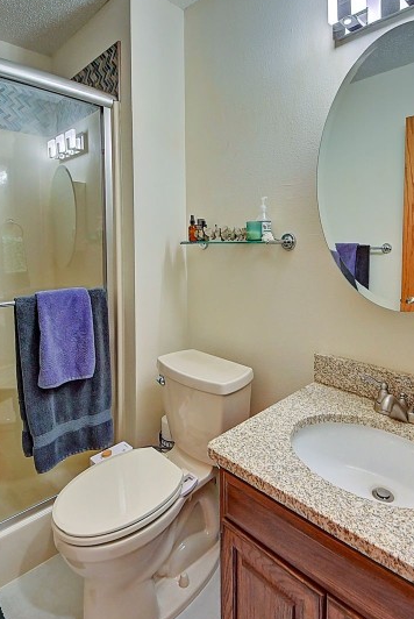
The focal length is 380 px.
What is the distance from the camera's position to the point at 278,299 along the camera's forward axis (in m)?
1.45

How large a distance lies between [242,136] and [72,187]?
88 cm

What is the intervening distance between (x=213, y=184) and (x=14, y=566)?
179cm

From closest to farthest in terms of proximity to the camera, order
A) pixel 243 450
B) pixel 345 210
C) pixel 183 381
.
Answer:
pixel 243 450, pixel 345 210, pixel 183 381

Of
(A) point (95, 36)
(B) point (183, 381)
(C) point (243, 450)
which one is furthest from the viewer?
(A) point (95, 36)

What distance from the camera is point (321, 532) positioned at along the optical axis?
2.34ft

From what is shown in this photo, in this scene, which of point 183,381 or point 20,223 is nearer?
point 183,381

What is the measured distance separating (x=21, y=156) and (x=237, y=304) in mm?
1268

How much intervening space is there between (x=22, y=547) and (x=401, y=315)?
173 cm

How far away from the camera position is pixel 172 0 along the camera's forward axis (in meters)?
1.66

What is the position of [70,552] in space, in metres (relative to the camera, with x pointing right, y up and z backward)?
(-0.41, -0.72, -1.17)

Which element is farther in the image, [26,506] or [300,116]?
[26,506]

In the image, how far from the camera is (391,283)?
3.60ft

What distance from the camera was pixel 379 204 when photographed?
3.65 ft

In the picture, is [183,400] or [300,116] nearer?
[300,116]

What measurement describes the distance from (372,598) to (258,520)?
26 centimetres

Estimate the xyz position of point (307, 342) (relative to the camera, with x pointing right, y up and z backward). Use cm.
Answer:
(37, -12, -136)

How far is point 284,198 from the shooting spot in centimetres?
138

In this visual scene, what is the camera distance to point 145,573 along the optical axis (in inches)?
51.6

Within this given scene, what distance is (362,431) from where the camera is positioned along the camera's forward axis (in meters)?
1.05

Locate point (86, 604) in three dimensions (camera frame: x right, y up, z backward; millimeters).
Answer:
(-398, -983, -1307)

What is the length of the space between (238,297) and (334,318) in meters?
0.46

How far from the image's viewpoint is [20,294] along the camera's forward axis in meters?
1.75
